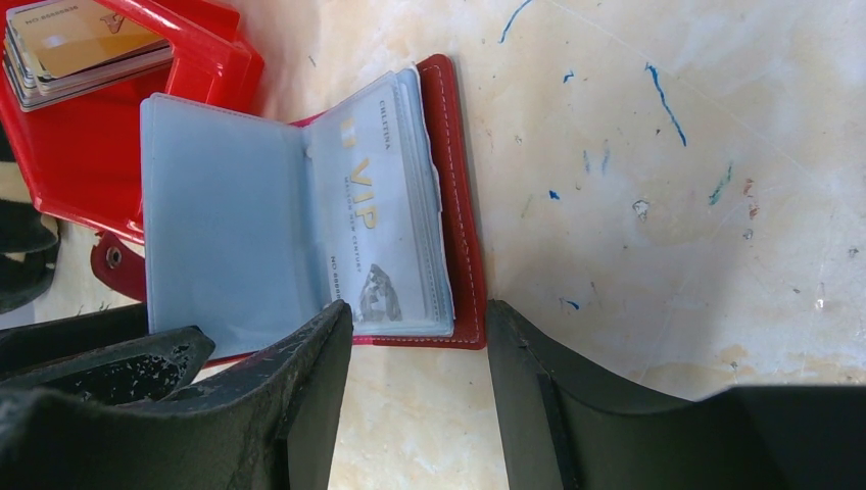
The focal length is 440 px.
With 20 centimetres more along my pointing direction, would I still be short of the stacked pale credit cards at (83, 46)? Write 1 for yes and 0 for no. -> 0
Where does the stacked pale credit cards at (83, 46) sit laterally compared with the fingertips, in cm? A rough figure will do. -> left by 17
